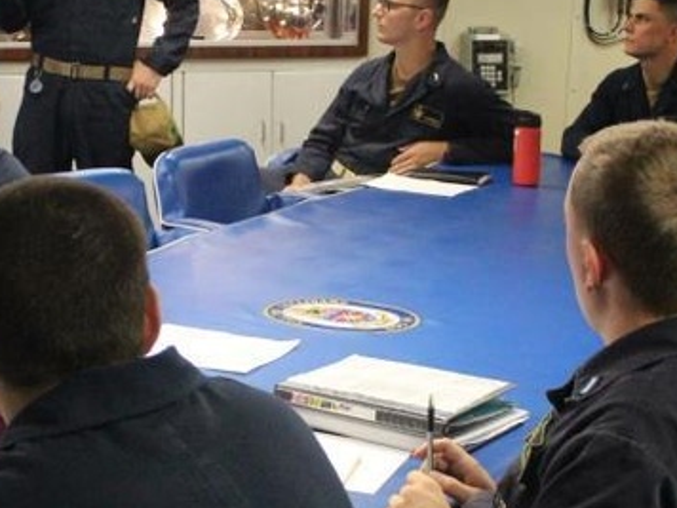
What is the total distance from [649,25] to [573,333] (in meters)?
2.25

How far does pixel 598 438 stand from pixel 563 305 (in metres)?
1.46

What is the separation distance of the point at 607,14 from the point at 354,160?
303 cm

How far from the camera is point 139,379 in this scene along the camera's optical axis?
1239mm

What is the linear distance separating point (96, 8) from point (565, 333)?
313 cm

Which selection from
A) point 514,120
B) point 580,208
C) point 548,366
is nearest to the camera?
point 580,208

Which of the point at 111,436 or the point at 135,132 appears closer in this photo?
the point at 111,436

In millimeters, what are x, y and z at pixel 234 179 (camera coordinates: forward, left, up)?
(4498, 319, 227)

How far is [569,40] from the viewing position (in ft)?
24.9

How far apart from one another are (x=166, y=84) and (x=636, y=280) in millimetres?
5057

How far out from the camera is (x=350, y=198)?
173 inches

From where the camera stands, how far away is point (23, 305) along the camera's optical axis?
1.26 m

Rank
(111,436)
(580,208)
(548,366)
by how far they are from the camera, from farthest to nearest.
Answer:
1. (548,366)
2. (580,208)
3. (111,436)

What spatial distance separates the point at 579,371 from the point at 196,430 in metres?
0.83

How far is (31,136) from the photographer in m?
5.67

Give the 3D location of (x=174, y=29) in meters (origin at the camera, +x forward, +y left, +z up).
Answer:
(5.62, 0.63, 0.86)

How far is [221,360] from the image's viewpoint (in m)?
2.63

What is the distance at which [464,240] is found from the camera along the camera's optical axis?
12.5 feet

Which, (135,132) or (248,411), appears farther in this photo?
(135,132)

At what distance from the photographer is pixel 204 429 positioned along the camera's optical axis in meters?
1.24

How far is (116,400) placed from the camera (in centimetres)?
122

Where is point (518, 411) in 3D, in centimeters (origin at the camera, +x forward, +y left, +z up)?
(245, -29, -26)
